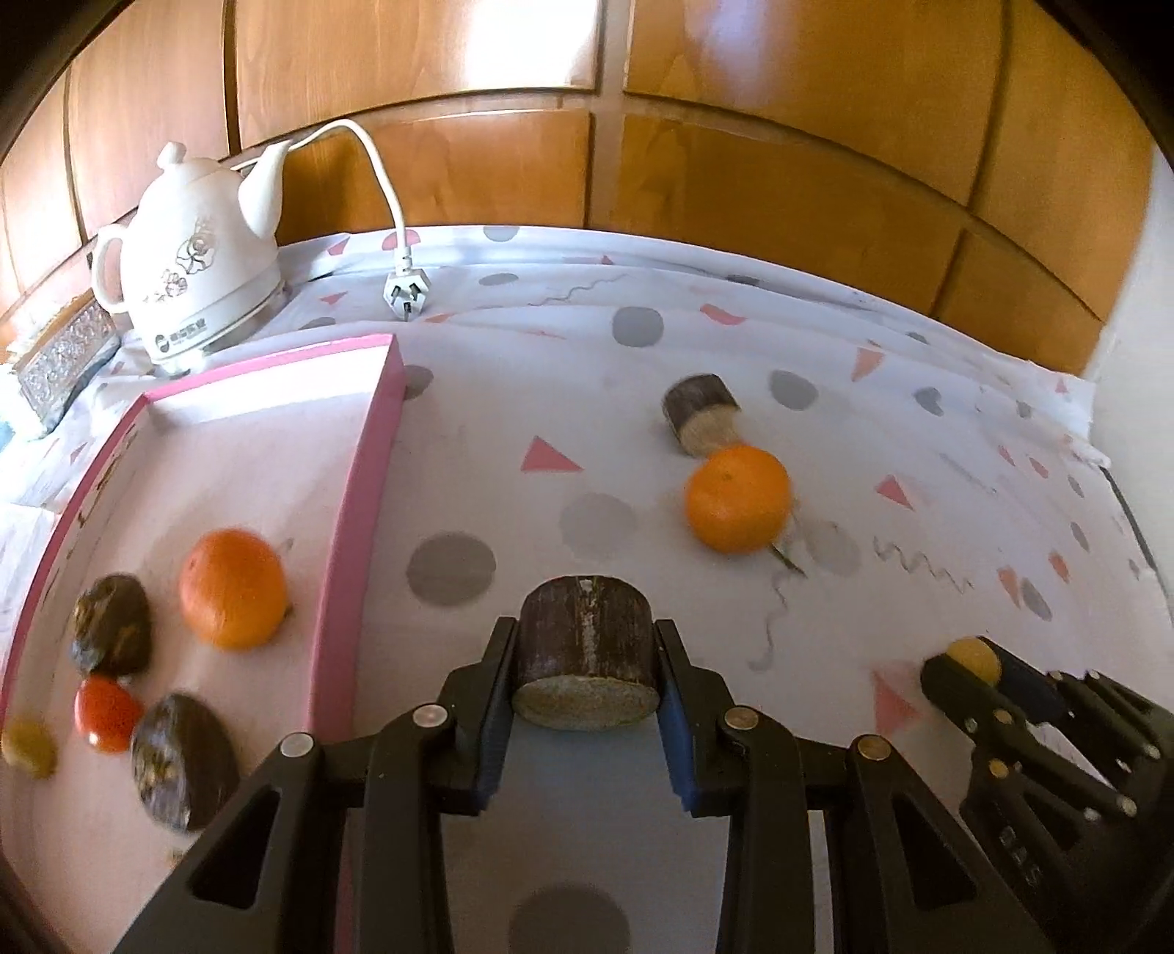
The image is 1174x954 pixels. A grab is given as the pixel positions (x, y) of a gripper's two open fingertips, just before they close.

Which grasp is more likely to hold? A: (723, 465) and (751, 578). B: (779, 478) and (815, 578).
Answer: A

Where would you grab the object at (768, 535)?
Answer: [[648, 501], [801, 520]]

